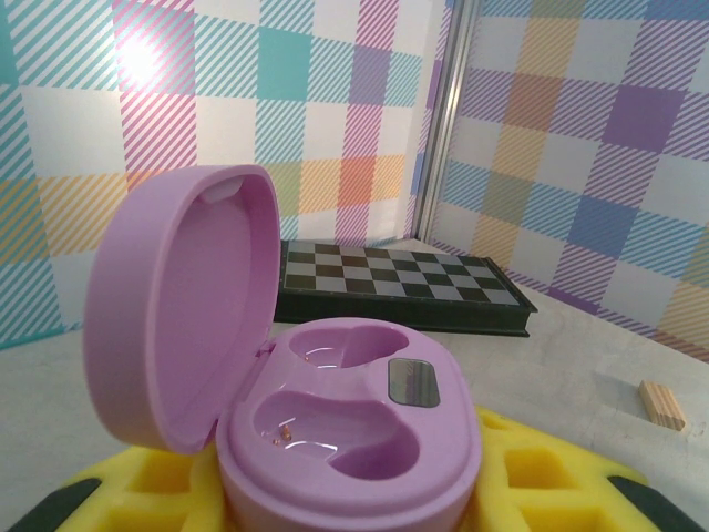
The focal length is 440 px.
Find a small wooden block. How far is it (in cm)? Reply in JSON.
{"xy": [664, 402], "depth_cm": 47.3}
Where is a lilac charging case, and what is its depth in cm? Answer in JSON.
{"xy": [342, 432], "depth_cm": 6.8}
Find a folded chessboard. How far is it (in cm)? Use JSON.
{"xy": [399, 283], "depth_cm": 60.7}
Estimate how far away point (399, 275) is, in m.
0.631
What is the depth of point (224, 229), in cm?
8.4
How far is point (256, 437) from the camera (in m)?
0.061
